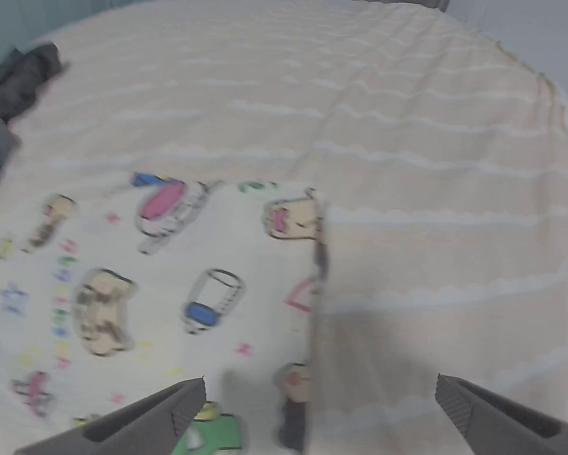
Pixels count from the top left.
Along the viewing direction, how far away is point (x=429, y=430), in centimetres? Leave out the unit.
11.2
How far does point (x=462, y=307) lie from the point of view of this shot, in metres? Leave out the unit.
0.161
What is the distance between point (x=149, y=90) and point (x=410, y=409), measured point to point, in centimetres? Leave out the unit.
46.2
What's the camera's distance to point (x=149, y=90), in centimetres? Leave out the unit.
31.7
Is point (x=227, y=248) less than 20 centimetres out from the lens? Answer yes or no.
yes
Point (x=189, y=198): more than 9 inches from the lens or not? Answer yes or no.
no
